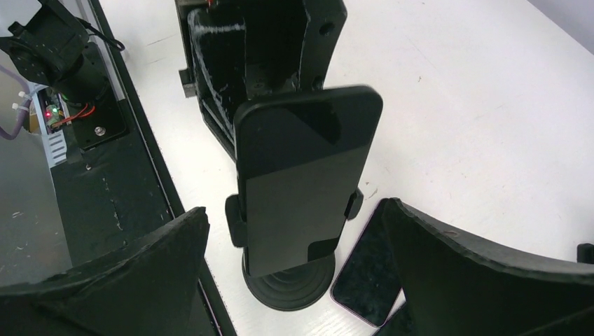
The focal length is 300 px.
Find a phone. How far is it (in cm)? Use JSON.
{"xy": [304, 131], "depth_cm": 13.8}
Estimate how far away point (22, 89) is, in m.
0.465
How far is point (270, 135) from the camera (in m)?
0.133
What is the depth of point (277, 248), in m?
0.198
